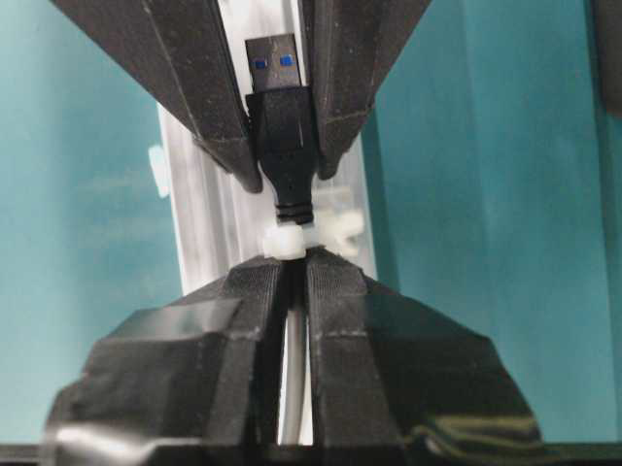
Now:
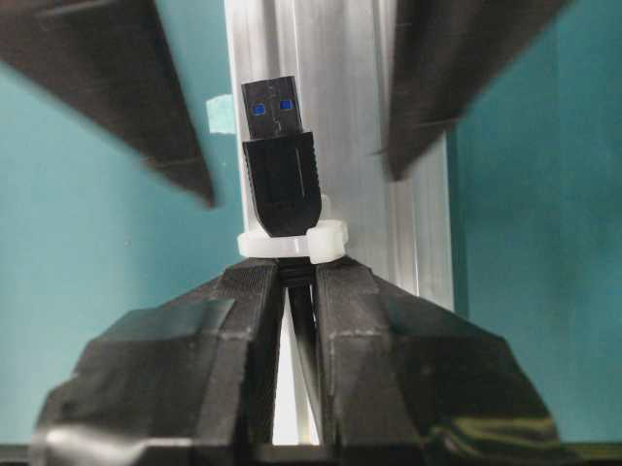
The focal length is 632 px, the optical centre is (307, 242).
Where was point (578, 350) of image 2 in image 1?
[486, 112]
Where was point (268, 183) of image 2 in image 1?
moved
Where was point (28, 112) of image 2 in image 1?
out of view
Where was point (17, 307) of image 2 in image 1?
out of view
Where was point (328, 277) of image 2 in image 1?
on the gripper
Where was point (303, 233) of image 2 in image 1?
moved
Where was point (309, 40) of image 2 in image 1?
out of view
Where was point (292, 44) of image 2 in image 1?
out of view
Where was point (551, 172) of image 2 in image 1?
out of view
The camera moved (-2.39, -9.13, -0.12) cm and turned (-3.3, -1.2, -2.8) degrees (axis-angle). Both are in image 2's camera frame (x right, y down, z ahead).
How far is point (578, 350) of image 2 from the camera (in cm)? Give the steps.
Match in image 1: (486, 112)
Lens distortion: small
Corrected for the turn = (486, 112) rotated by (3.3, 1.2, 2.8) degrees = (510, 82)
Parallax in y = 82 - 350 = -268 px
Pixels from centre = 82 - 242 = -160 px
Depth = (focal length * move down - pixels from centre * move ahead) / parallax = (632 * (-9.13) - (-160) * (-0.12)) / (-268) = (-5770.16 - 19.2) / (-268) = -5789.36 / (-268) = 21.6 cm
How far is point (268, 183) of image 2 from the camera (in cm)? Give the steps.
Match in image 1: it moved, so can't triangulate
Depth ≈ 14.5 cm
